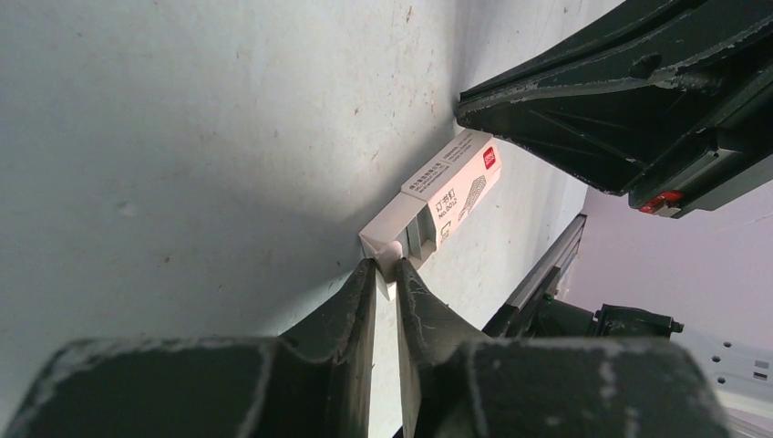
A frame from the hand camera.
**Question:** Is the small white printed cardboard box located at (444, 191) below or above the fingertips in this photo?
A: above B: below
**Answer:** A

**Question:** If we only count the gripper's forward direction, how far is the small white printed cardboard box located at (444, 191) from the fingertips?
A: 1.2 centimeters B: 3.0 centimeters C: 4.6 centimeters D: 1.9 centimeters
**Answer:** B

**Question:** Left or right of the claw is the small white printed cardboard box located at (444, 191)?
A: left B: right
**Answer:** B

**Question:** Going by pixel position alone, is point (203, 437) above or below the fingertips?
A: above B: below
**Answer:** B

